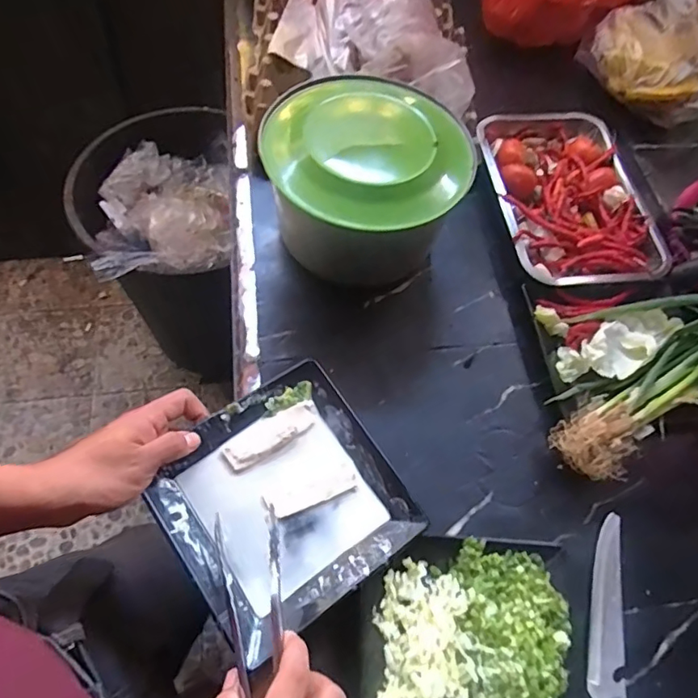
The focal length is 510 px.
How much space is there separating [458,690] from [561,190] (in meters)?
0.610

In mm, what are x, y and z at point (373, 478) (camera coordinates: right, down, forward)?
(24, 124, 491)

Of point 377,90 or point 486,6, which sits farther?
point 486,6

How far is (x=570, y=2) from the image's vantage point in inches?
33.36

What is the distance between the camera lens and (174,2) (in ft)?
3.555

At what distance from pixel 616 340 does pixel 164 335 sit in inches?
40.54

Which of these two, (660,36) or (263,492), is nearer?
(263,492)

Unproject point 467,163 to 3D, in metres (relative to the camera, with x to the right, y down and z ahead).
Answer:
(0.125, -0.196, 0.543)

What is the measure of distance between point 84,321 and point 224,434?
1.230 meters

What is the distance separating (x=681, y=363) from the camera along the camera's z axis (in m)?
0.592

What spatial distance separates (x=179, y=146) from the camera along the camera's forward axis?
122.7 centimetres

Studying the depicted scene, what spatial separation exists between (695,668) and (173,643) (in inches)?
20.24

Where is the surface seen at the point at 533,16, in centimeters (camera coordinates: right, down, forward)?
(30.9, -55.7, 86.1)

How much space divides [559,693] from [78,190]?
125.5 centimetres

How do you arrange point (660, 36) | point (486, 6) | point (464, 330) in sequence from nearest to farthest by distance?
1. point (464, 330)
2. point (660, 36)
3. point (486, 6)

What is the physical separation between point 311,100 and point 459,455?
1.391 ft

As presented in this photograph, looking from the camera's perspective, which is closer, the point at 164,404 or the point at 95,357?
the point at 164,404

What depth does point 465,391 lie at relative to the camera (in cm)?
59.8

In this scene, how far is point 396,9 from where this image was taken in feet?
2.034

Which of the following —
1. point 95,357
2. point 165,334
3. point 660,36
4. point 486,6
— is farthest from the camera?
point 95,357

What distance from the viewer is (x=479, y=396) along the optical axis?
0.595m

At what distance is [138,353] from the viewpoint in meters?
1.481

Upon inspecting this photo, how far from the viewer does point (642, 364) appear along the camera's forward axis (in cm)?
59.7
